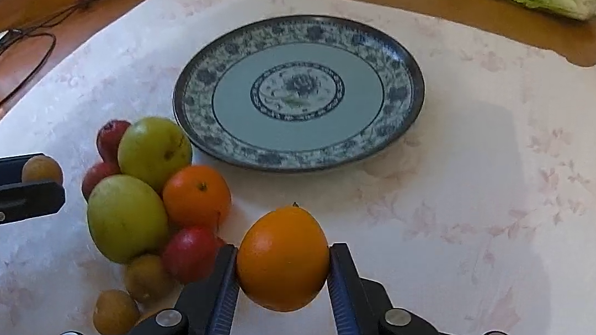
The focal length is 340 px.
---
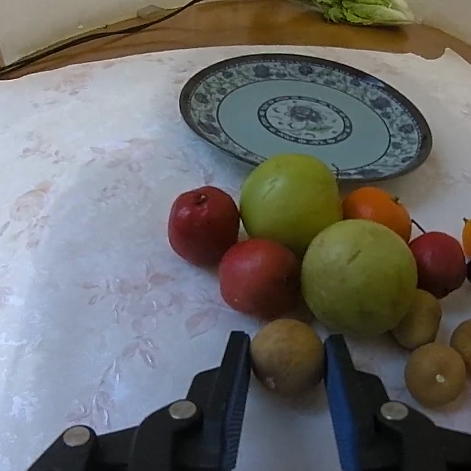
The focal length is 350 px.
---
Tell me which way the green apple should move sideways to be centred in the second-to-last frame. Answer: right
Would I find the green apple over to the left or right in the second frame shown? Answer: right
